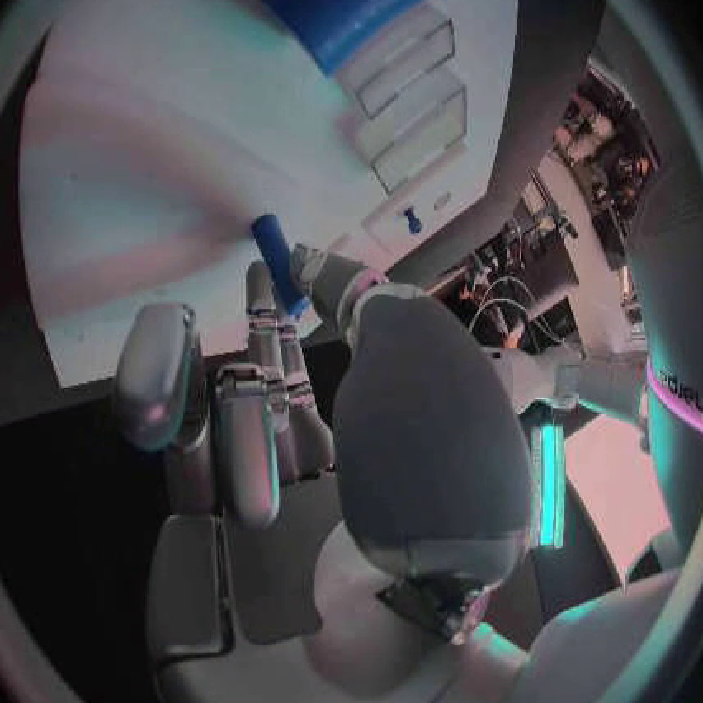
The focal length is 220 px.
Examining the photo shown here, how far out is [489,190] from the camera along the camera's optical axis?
0.906ft

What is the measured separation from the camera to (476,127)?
0.136 metres

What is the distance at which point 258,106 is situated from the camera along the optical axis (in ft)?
0.215

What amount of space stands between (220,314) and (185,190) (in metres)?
0.128

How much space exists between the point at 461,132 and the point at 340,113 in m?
0.085

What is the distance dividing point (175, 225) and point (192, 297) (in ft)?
0.219

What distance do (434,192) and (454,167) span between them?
0.095 feet

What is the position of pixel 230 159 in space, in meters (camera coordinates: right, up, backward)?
(-0.055, 0.071, -0.078)

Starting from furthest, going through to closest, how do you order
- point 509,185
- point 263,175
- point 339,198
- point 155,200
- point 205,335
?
1. point 509,185
2. point 205,335
3. point 339,198
4. point 263,175
5. point 155,200

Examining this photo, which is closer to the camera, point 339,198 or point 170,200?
point 170,200

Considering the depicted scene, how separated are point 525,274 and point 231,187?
1.769m

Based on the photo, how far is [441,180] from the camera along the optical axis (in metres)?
0.183

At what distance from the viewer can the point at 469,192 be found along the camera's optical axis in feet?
0.793

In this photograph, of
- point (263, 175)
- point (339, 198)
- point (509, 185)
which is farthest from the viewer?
point (509, 185)

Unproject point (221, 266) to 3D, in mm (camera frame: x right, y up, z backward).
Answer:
(-90, 48, -135)

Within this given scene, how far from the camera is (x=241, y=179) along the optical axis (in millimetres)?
90

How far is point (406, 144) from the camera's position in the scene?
0.111 metres

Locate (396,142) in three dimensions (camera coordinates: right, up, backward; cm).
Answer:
(2.8, 9.7, -10.7)

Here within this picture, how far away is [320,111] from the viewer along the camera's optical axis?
0.082 metres

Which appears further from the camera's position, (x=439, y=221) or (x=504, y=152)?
(x=439, y=221)

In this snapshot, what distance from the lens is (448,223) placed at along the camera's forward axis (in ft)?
1.025

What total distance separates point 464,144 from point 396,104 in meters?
0.111

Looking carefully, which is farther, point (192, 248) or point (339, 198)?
point (339, 198)
